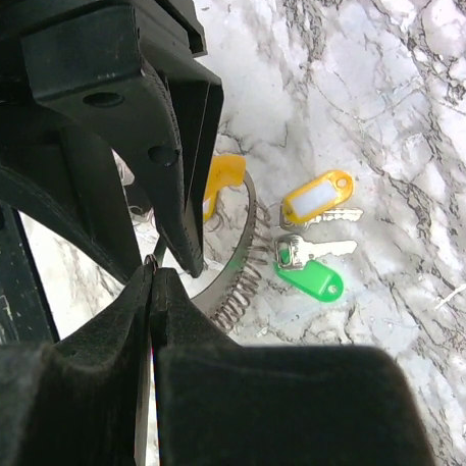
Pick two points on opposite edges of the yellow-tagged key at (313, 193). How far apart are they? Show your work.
Real size ≈ 2.1 cm
Edge pixels: (307, 183), (323, 212)
Size in pixels = √((323 − 307)² + (212 − 183)²) = 33 px
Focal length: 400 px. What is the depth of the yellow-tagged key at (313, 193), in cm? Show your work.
Distance = focal length × real size / size in pixels = 400 × 2.1 / 33 = 25.5 cm
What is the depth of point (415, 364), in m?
0.25
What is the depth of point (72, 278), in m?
0.36
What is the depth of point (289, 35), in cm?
28.3
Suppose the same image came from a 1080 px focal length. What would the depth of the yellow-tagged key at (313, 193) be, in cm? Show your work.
Distance = focal length × real size / size in pixels = 1080 × 2.1 / 33 = 68.7 cm
